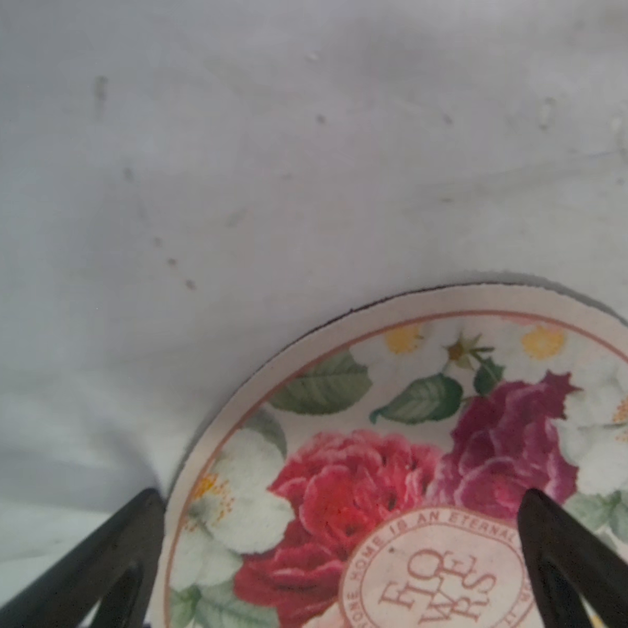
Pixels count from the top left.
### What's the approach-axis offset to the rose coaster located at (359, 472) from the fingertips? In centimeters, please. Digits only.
0.6

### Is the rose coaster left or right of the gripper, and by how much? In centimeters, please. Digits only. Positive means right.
+0.3

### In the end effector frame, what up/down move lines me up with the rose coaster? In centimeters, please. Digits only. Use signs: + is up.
+0.6

